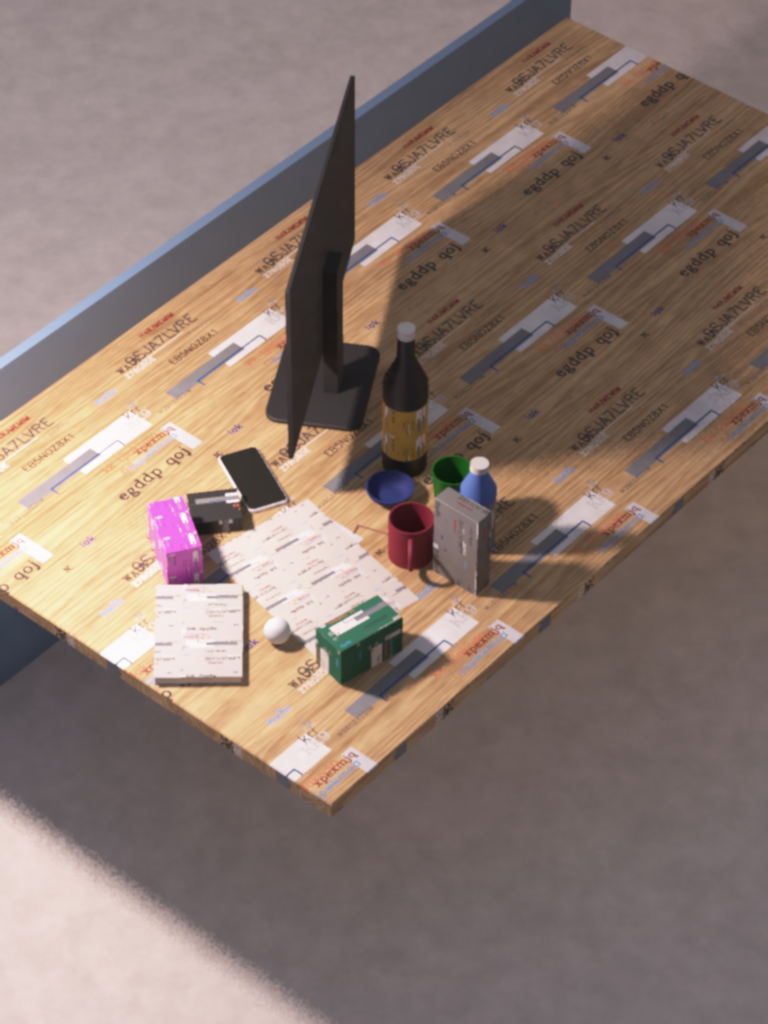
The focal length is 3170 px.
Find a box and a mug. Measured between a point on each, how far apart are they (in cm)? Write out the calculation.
Box: at (175, 541), depth ≈ 511.1 cm
Mug: at (410, 535), depth ≈ 512.7 cm
Gap in the image plane ≈ 37.9 cm
Depth gap = 512.7 - 511.1 = 1.6 cm
Straight-line distance = √(gap in the image plane² + depth gap²) = √(37.9² + 1.6²) = 37.9 cm
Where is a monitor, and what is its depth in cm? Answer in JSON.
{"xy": [317, 308], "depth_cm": 529.8}
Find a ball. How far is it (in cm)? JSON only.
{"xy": [277, 630], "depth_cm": 502.9}
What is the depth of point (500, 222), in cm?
583.3
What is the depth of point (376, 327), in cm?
561.8
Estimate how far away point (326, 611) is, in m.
5.112
